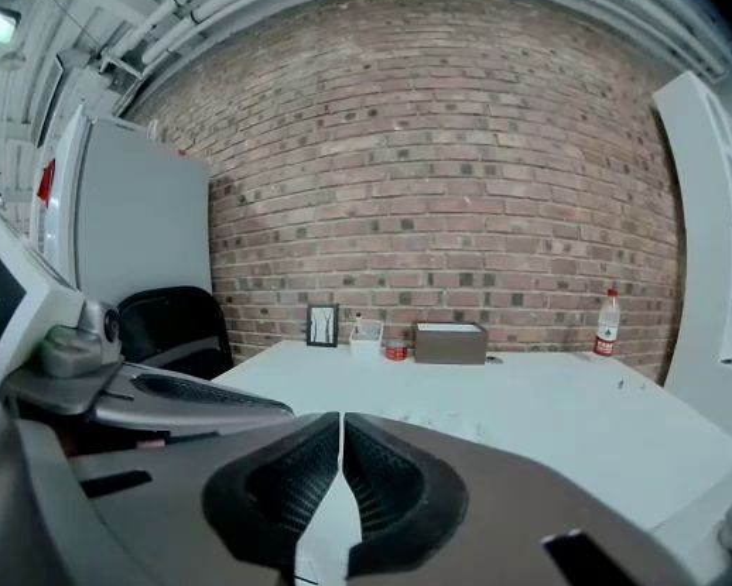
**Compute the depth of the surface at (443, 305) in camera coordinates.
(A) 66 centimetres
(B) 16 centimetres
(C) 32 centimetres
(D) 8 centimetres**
(A) 66 centimetres

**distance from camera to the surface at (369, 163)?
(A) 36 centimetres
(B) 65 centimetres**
(B) 65 centimetres

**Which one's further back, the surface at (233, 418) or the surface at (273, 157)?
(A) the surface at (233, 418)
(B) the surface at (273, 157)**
(B) the surface at (273, 157)

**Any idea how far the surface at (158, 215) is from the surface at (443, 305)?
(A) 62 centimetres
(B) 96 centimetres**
(B) 96 centimetres

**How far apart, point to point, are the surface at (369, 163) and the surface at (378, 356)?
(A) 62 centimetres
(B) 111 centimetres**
(A) 62 centimetres

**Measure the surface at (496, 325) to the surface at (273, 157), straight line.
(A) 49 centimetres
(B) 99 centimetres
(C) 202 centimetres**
(B) 99 centimetres

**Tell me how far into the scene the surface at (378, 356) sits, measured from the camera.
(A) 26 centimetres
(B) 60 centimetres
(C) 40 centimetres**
(B) 60 centimetres

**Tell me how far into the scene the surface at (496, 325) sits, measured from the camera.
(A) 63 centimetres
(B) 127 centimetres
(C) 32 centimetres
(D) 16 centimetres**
(A) 63 centimetres

